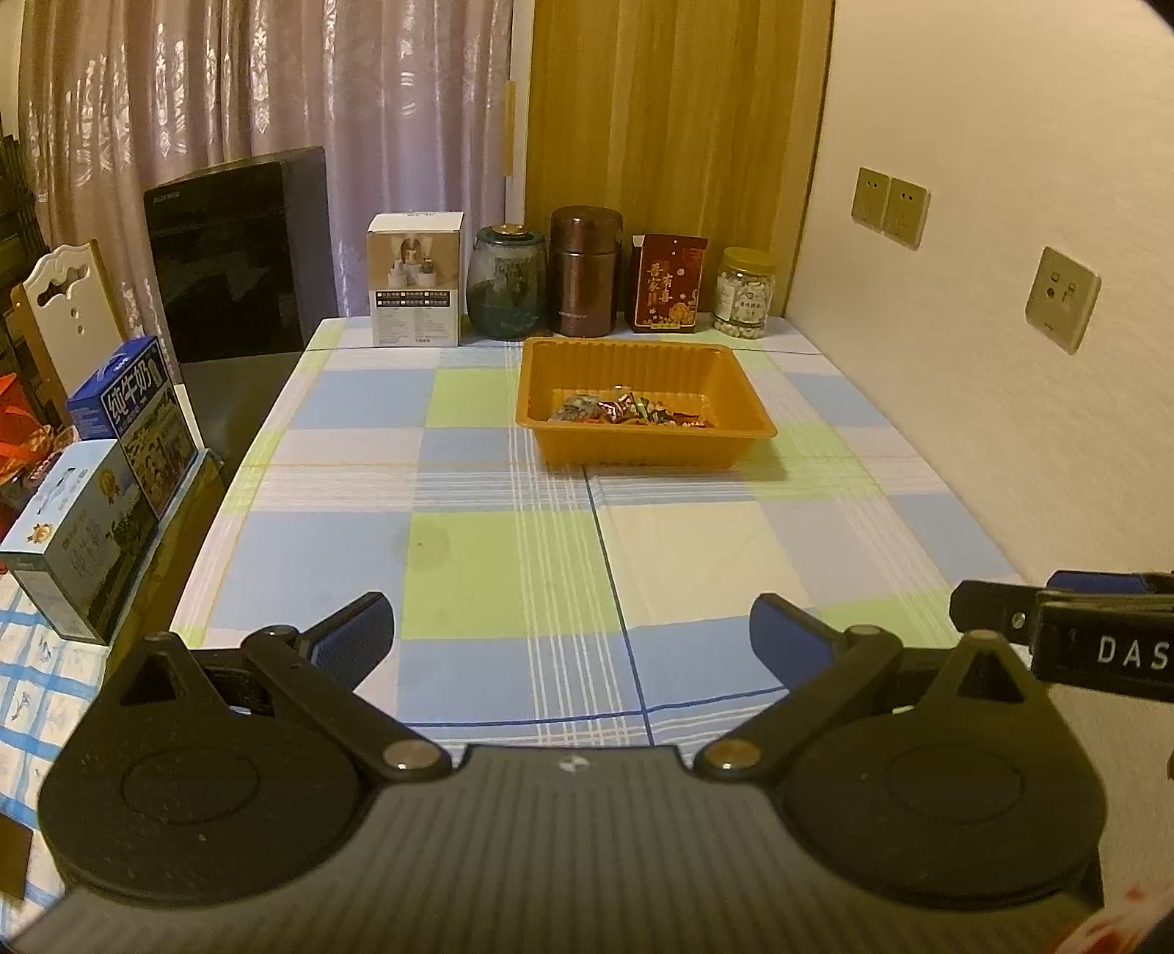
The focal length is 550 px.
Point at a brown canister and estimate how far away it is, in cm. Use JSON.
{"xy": [585, 233], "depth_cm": 75.5}
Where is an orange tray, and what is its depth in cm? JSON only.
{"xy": [690, 379], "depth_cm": 71.0}
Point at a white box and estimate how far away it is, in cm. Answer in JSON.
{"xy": [413, 249], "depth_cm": 69.5}
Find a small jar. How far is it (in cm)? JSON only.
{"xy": [743, 293], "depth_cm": 84.1}
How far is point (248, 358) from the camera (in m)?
0.94
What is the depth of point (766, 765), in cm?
5.7
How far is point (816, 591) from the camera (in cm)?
45.6
